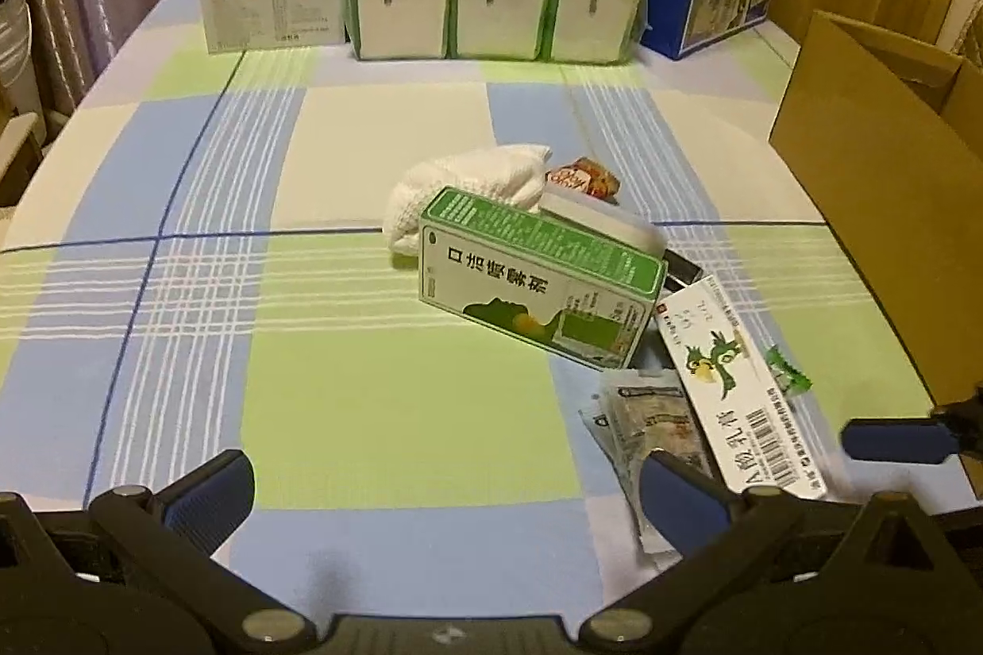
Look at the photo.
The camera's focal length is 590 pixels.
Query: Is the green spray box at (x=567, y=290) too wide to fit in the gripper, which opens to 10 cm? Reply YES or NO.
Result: NO.
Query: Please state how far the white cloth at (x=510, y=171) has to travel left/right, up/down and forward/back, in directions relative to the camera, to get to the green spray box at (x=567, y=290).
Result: Right 2.0 cm; down 6.5 cm; back 5.0 cm.
